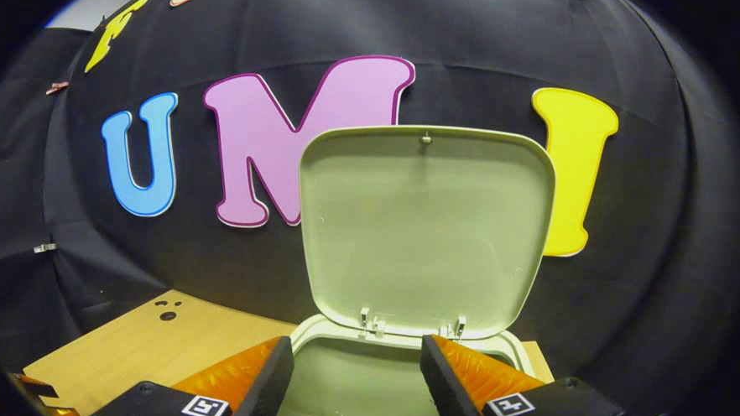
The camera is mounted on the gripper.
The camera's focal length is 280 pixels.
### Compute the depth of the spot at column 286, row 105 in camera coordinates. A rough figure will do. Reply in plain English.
It's about 37 centimetres away.

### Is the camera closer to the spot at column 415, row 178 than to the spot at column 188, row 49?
Yes.

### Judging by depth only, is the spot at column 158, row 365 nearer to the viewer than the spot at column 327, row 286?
No.

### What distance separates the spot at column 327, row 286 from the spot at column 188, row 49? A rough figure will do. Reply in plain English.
My estimate is 57 centimetres.

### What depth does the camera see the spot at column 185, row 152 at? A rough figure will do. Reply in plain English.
About 43 centimetres.

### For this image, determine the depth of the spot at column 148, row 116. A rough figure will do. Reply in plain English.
I'd say 40 centimetres.

